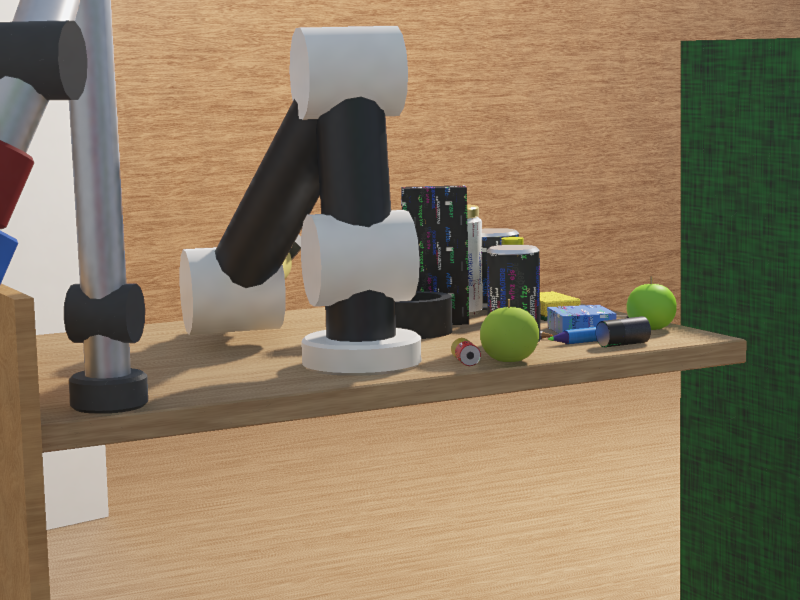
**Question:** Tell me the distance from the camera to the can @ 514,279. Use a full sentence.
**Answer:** The camera sees the can @ 514,279 at a depth of 2.10 metres.

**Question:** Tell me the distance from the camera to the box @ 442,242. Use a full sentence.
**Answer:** The camera sees the box @ 442,242 at a depth of 2.29 metres.

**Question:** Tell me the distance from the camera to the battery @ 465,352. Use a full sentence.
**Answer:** The camera sees the battery @ 465,352 at a depth of 2.00 metres.

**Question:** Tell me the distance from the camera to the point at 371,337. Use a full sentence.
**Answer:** The camera sees the point at 371,337 at a depth of 1.98 metres.

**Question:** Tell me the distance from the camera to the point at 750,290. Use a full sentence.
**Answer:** The camera sees the point at 750,290 at a depth of 2.63 metres.

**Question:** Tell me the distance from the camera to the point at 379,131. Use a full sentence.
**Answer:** The camera sees the point at 379,131 at a depth of 1.98 metres.

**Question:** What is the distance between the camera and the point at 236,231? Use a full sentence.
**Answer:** The depth of the point at 236,231 is 2.09 metres.

